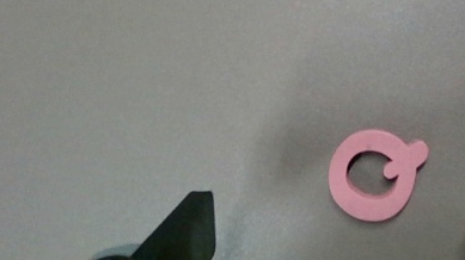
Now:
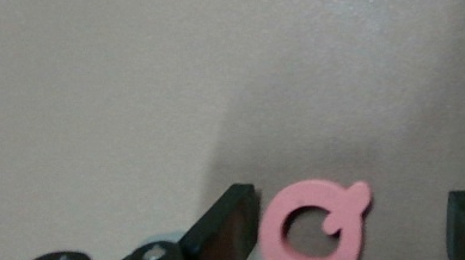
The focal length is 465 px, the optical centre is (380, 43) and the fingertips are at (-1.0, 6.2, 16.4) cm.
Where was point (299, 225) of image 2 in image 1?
[361, 164]
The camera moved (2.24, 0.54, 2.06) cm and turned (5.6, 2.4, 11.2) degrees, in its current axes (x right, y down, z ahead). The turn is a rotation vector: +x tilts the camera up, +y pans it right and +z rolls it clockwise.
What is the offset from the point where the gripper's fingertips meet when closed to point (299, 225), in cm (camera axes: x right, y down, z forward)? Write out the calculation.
Same point in image 1: (361, 164)
Lens distortion: small
Without the rotation = (361, 164) rotated by (-5.6, -2.4, -11.2) degrees = (370, 217)
Shift in x = 370 - 299 = 71 px
Pixels from centre = 370 - 380 = -10 px
Depth = (focal length * move right - pixels from centre * move ahead) / shift = (465 * 2.24 - (-10) * 2.06) / 71 = (1041.6 - (-20.6)) / 71 = 1062.2 / 71 = 15.0 cm
Right of the camera = (x - centre x) * depth / focal length = (299 - 380) * 15.0 / 465 = -2.6 cm
Down from the camera = (y - centre y) * depth / focal length = (225 - 43) * 15.0 / 465 = 5.9 cm
Offset = (right, down, depth) - fingertips = (-2.6, 5.9, 15.0) - (-1.0, 6.2, 16.4) = (-1.6, -0.3, -1.4) cm
Between the fingers? yes
